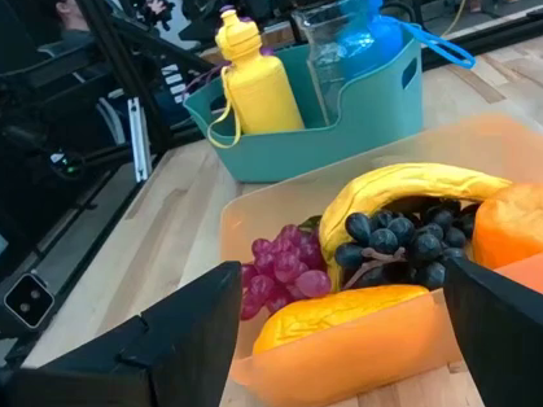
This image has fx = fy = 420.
distance between the spot at pixel (23, 151) and the banana at (419, 186): 791 mm
the banana at (419, 186) camera distance: 290 mm
distance between the spot at pixel (434, 121) and the spot at pixel (270, 8): 255 mm
farther from lens, the spot at pixel (170, 86) or the spot at pixel (161, 237): the spot at pixel (170, 86)
true distance the spot at pixel (414, 188) to the spot at pixel (56, 218): 3494 mm
the spot at pixel (414, 188) distance to camera: 290 mm
